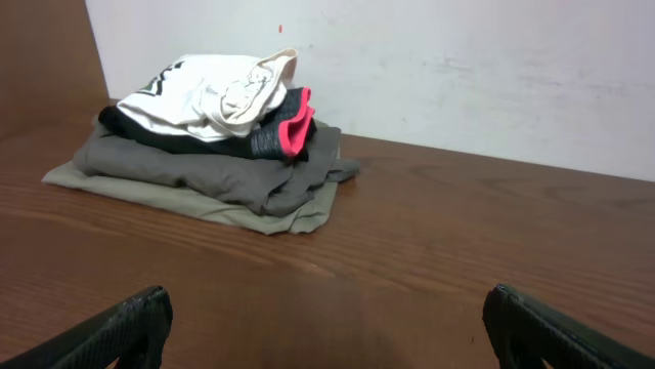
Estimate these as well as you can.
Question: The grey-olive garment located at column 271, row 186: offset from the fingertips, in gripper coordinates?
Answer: Left: 6.1 cm, then down: 8.2 cm, then forward: 24.0 cm.

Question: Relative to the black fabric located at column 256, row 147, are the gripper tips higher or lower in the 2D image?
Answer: Lower.

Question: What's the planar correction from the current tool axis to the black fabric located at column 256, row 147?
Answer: Left: 8.3 cm, then down: 5.4 cm.

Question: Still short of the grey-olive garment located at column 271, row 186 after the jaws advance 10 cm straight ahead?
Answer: Yep.

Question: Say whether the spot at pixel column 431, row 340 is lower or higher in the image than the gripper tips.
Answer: Lower.

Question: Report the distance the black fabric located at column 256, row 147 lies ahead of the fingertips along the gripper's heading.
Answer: About 28.2 cm.

